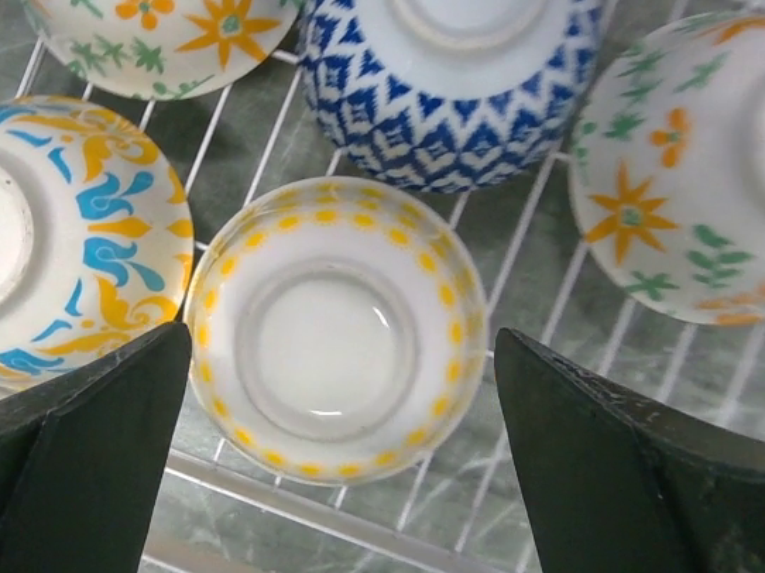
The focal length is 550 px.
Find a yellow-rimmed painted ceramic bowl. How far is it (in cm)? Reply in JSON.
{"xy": [336, 304], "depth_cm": 16.7}
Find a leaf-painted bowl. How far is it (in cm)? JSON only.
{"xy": [44, 226], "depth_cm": 17.5}
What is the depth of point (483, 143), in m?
0.183
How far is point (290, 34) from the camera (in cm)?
25.9
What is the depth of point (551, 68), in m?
0.173
